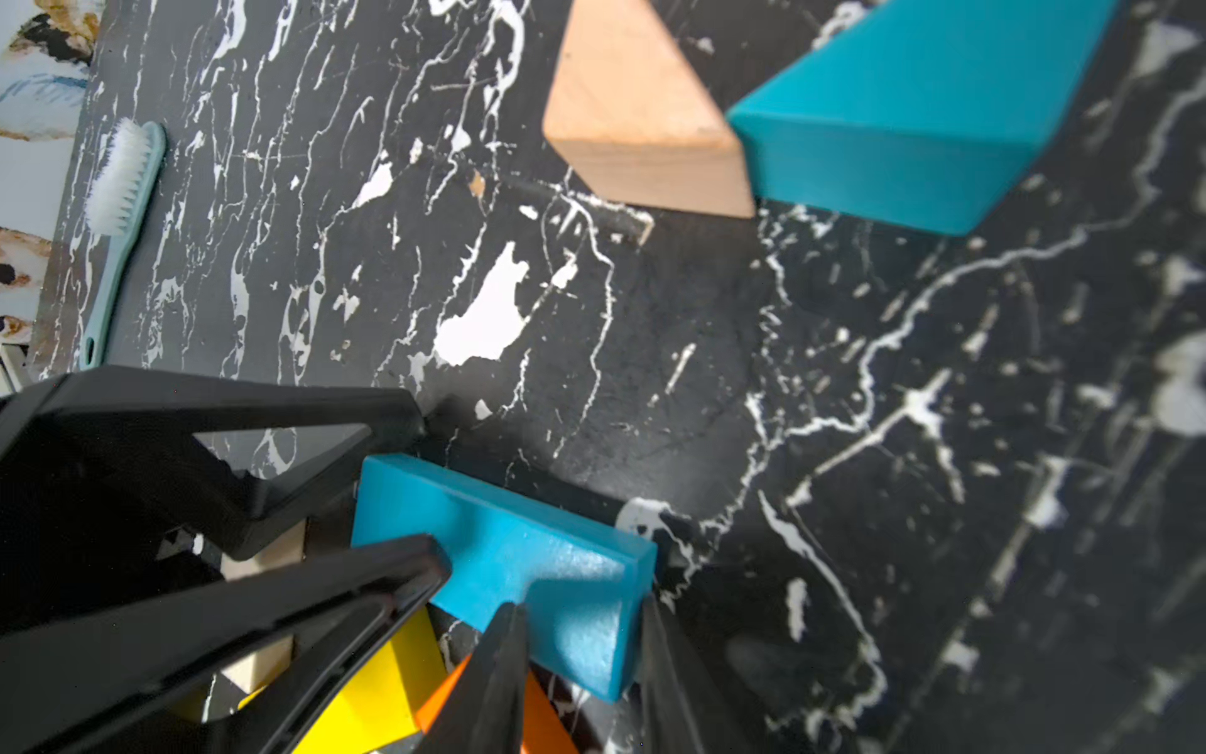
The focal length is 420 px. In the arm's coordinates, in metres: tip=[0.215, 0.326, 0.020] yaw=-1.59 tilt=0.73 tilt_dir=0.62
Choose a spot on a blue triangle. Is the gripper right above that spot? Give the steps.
Blue triangle: at (898, 129)
Where the gripper would land: (588, 623)
Offset right in the picture ≈ 0.057 m
Offset up in the picture ≈ 0.080 m
Picture right, in the arm's axes = (cos(yaw), sin(yaw)) = (cos(-1.59), sin(-1.59)) = (-0.019, -1.000)
Picture up, in the arm's axes = (-sin(yaw), cos(yaw)) = (1.000, -0.019)
Move = offset right * picture right + offset up * picture up = 0.057 * (-0.019, -1.000) + 0.080 * (1.000, -0.019) = (0.079, -0.059) m
Target = tip + move = (0.215, 0.326) + (0.079, -0.059) = (0.294, 0.267) m
Length of the move = sqrt(0.079^2 + (-0.059)^2) = 0.099 m
Lined up (within 0.02 m)? 0.099 >= 0.02, so no
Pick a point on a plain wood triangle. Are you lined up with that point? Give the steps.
Plain wood triangle: at (634, 121)
Where the gripper would land: (588, 623)
Offset right in the picture ≈ 0.018 m
Offset up in the picture ≈ 0.092 m
Picture right, in the arm's axes = (cos(yaw), sin(yaw)) = (cos(-1.59), sin(-1.59)) = (-0.019, -1.000)
Picture up, in the arm's axes = (-sin(yaw), cos(yaw)) = (1.000, -0.019)
Move = offset right * picture right + offset up * picture up = 0.018 * (-0.019, -1.000) + 0.092 * (1.000, -0.019) = (0.092, -0.020) m
Target = tip + move = (0.215, 0.326) + (0.092, -0.020) = (0.307, 0.306) m
Length of the move = sqrt(0.092^2 + (-0.020)^2) = 0.094 m
Lined up (within 0.02 m)? 0.094 >= 0.02, so no
